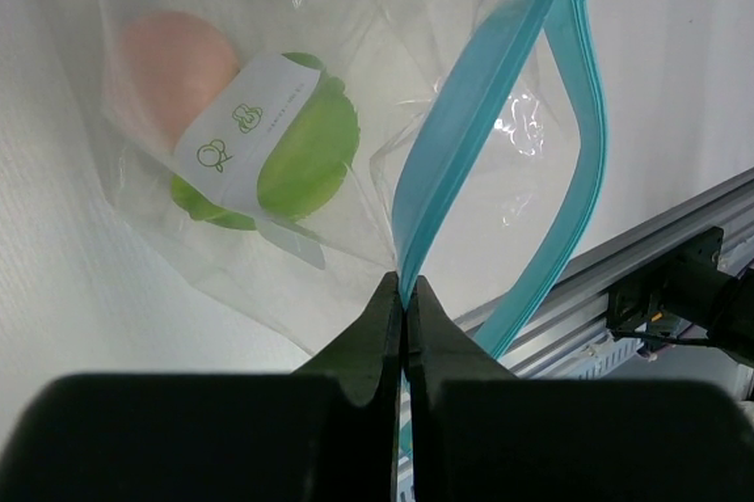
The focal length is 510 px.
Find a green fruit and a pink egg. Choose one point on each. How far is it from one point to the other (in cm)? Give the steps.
Green fruit: at (303, 172), depth: about 22.4 cm
Pink egg: at (181, 62), depth: about 23.1 cm
Difference in the image plane: about 7.7 cm
Depth difference = 23.1 - 22.4 = 0.7 cm
Total distance = sqrt(difference in the image plane^2 + depth difference^2) = sqrt(7.7^2 + 0.7^2) = 7.7 cm
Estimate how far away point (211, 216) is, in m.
0.253
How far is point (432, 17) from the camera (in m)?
0.303
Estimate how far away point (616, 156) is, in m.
0.453
